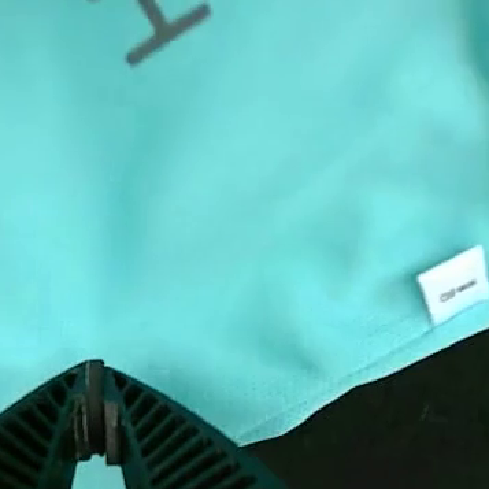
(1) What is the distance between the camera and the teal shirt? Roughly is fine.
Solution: 0.14 m.
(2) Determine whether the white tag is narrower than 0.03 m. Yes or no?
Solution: Yes.
